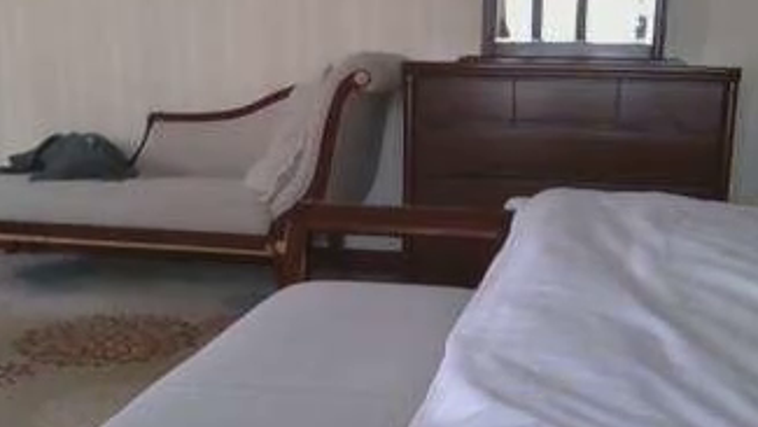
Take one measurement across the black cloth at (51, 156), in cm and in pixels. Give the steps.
Real size ≈ 46.4 cm
Endpoints: (10, 158), (124, 155)
Size in the image = √((124 − 10)² + (158 − 155)²) = 114 px
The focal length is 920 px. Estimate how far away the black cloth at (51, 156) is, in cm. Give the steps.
Distance from the camera = focal length × real size / size in the image = 920 × 46.4 / 114 = 374.5 cm
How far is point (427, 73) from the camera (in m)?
3.19
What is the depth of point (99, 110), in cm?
387.7
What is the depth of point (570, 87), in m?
3.11
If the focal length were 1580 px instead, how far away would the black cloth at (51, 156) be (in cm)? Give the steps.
Distance from the camera = focal length × real size / size in the image = 1580 × 46.4 / 114 = 643.1 cm
